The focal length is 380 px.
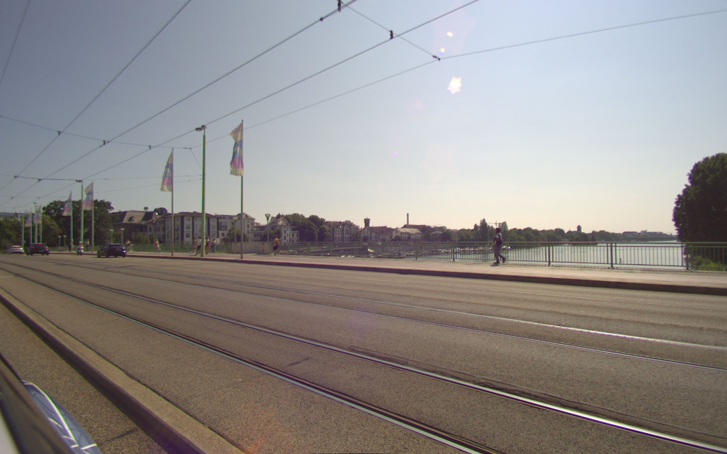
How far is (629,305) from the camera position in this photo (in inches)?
329

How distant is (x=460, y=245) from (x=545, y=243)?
438 centimetres

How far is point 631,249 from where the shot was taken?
15.8 meters

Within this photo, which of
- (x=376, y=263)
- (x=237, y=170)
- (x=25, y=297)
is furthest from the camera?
(x=237, y=170)

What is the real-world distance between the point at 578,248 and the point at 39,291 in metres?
20.1

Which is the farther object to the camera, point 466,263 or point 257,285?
point 466,263

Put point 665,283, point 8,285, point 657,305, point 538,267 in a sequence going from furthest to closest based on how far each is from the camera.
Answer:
point 538,267 → point 8,285 → point 665,283 → point 657,305

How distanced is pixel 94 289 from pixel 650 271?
18.8 m

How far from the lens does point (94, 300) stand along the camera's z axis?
8.88 meters

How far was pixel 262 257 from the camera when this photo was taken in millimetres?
30281

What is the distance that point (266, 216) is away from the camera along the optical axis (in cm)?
3288

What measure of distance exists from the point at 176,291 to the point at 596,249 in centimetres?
1664

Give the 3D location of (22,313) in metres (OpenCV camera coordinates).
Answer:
(-6.47, 1.63, 7.28)

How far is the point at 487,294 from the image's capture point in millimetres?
10190

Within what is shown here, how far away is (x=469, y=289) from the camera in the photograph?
1093 cm

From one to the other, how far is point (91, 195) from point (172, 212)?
2690 centimetres

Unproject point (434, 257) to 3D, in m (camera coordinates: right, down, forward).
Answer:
(4.39, 1.77, 21.76)

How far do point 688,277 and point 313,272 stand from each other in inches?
558

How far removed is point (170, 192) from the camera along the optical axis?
3545 cm

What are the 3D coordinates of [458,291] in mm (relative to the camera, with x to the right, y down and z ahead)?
(2872, 1820, 10760)

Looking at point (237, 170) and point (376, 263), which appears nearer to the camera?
point (376, 263)

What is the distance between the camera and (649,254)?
15.3 meters

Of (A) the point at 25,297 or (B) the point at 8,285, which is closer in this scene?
(A) the point at 25,297
